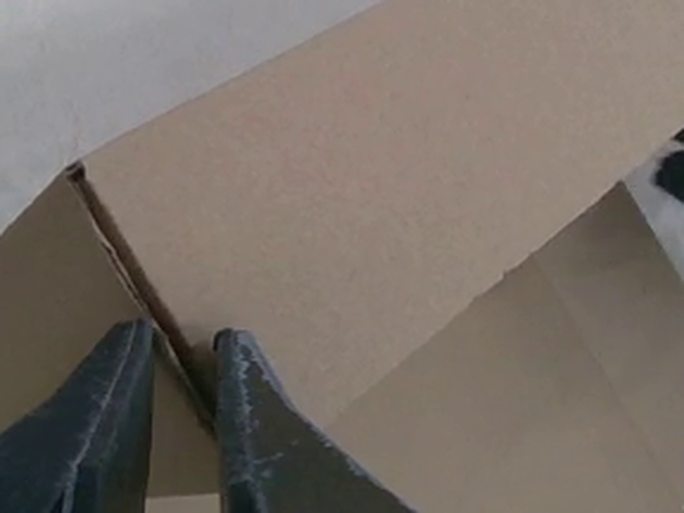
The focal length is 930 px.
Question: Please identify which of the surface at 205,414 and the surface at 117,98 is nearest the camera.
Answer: The surface at 205,414.

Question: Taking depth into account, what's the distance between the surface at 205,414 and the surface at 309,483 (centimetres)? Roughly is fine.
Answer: 6 cm.

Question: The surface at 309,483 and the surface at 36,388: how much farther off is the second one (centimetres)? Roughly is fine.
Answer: 12 cm.

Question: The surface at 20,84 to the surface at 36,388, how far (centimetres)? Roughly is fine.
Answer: 16 cm.

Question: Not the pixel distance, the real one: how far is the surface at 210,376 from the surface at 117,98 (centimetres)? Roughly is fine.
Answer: 23 cm.

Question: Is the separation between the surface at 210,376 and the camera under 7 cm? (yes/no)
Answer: No.

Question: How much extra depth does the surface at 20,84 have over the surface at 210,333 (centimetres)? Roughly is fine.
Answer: 18 cm.

